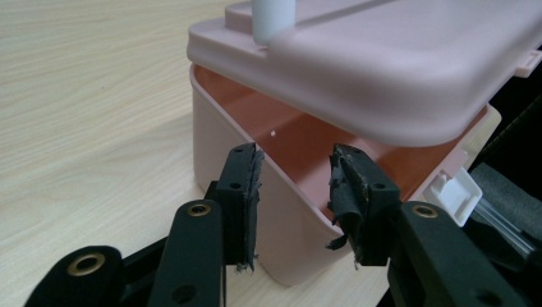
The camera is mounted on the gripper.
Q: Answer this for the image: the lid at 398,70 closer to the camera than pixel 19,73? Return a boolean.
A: true
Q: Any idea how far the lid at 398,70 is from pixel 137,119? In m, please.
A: 0.281
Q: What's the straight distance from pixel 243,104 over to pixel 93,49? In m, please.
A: 0.237
